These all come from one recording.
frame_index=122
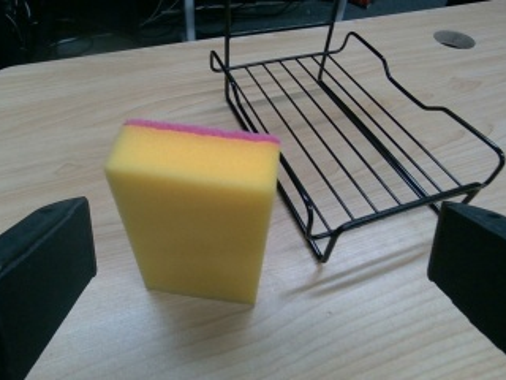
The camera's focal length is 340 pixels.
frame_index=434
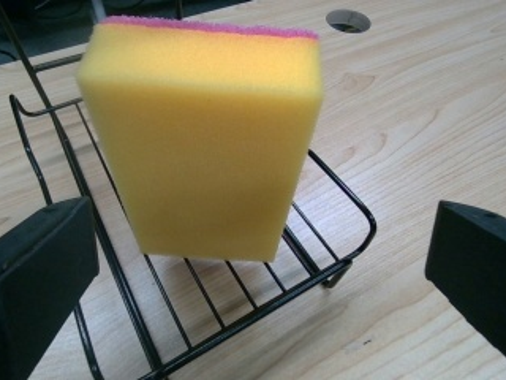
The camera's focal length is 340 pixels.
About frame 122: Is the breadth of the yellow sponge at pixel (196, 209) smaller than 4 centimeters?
Nope.
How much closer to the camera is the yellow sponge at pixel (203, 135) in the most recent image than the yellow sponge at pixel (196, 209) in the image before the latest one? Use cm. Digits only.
3.8
